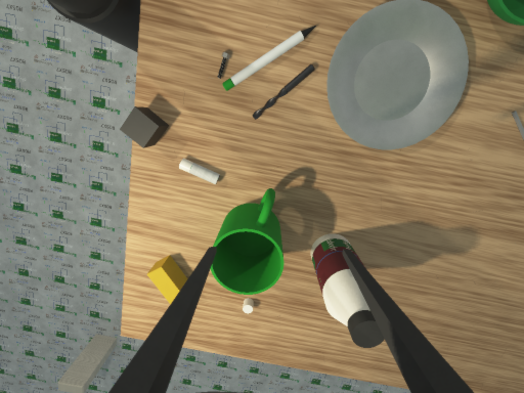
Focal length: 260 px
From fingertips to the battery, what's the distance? The fingertips are 19.0 cm from the battery.
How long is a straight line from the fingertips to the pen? About 22.1 cm straight-line.
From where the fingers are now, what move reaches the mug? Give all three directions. Move 3.5 cm left, 9.6 cm down and 17.5 cm forward.
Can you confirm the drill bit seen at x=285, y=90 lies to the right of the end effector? yes
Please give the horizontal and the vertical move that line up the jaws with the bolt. 5.7 cm left and 14.6 cm up to line up with the bolt.
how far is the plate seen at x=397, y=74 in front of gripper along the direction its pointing About 17.2 cm, forward only.
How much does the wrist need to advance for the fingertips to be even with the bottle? 7.0 cm more.
